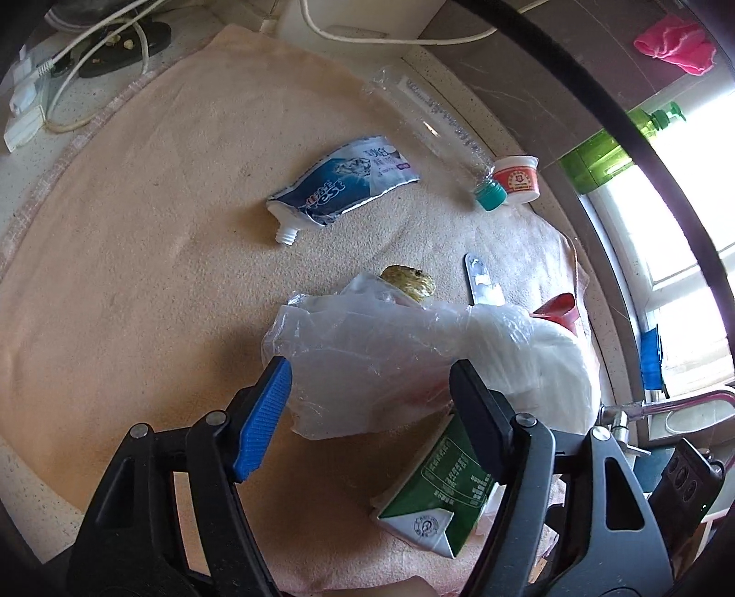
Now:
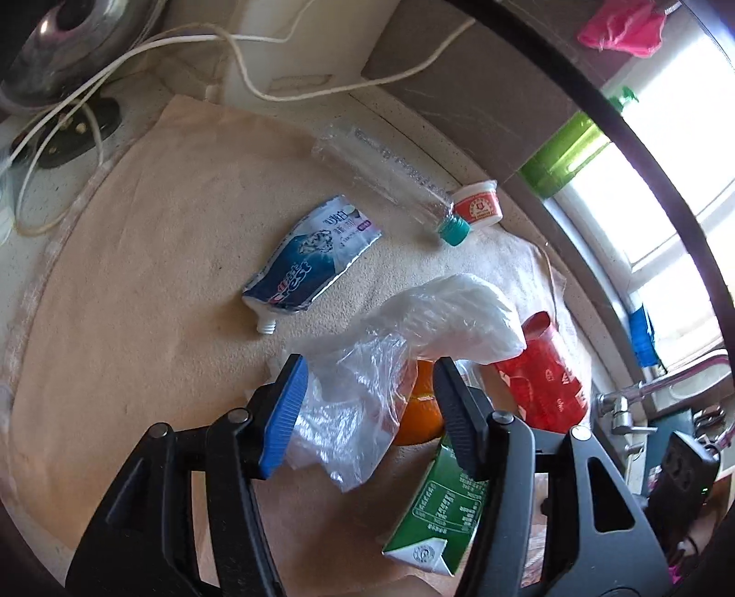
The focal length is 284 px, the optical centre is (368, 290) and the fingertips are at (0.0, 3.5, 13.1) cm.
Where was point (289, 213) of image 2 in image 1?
[328, 141]
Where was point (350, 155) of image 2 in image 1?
[398, 104]
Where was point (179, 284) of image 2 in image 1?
[202, 182]
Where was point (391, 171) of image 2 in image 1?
[437, 124]
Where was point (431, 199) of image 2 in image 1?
[472, 160]
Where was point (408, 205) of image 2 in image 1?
[448, 160]
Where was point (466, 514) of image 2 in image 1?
[477, 485]
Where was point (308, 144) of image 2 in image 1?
[357, 85]
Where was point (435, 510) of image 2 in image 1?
[445, 475]
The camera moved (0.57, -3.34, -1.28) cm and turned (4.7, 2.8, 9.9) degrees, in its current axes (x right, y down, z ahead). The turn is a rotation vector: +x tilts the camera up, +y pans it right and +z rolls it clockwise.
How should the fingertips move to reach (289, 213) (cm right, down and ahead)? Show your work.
Match in image 1: (328, 141)
Lens distortion: too large to triangulate
Depth ≈ 23.8 cm
Right of the camera ≈ -7.0 cm
Down from the camera ≈ -6.8 cm
From the fingertips = (right, down, depth) - fingertips = (-7.0, -6.8, 23.8) - (0.0, 3.5, 13.1) = (-7.0, -10.3, 10.7) cm
Would closing now pinch that exact spot? no
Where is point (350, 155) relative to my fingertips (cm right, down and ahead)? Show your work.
Match in image 1: (398, 104)
Lens distortion: too large to triangulate
Depth ≈ 29.1 cm
Right of the camera ≈ -2.0 cm
Down from the camera ≈ -15.0 cm
From the fingertips = (right, down, depth) - fingertips = (-2.0, -15.0, 29.1) - (0.0, 3.5, 13.1) = (-2.0, -18.5, 16.0) cm
Would closing now pinch that exact spot? no
